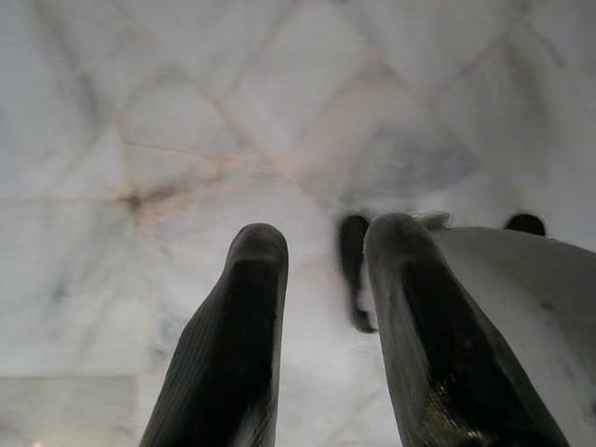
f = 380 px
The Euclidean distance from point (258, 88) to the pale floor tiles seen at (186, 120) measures 13.6 centimeters.
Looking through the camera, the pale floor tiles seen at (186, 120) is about 65.8 centimeters away.
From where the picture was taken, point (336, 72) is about 64.3 centimeters away.
